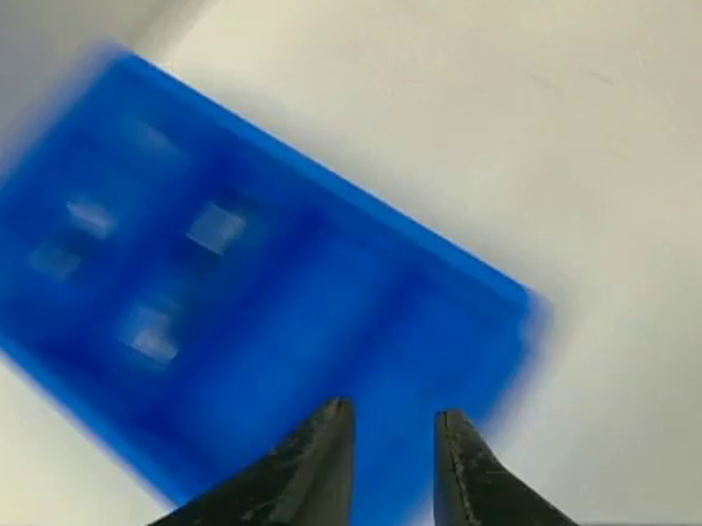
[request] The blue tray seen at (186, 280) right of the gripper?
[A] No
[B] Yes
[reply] A
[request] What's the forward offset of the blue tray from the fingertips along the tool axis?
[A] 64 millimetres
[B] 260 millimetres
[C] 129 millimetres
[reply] B
